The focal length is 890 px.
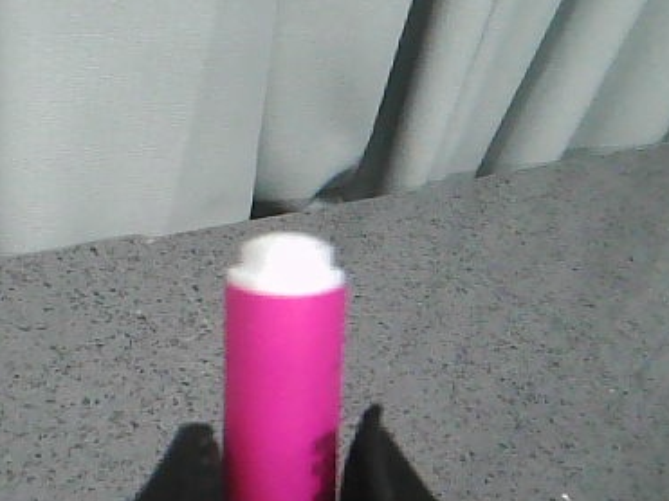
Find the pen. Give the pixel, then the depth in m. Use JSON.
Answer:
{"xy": [284, 384], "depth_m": 0.095}

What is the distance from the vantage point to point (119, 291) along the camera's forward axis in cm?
36.3

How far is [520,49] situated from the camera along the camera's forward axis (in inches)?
18.88

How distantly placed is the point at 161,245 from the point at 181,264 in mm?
14

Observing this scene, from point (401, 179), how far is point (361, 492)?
41.7 centimetres

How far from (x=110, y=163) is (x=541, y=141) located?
0.29m

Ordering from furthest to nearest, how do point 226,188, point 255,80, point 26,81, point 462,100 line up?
point 462,100 → point 226,188 → point 255,80 → point 26,81

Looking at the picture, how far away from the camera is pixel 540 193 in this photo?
534 millimetres

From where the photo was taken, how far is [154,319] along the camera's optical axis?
1.167 ft

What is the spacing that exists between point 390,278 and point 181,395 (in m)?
0.13

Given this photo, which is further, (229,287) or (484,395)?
(484,395)

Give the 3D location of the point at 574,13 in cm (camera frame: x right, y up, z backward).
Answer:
(13.0, 12.9, -49.0)

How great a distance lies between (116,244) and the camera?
385 millimetres

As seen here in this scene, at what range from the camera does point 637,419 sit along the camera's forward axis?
0.40 meters

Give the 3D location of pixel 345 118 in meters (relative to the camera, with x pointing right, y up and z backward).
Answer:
(0.006, 0.069, -0.461)

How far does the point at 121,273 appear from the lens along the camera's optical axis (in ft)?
1.22

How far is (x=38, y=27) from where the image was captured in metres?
0.31

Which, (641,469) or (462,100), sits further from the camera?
(462,100)
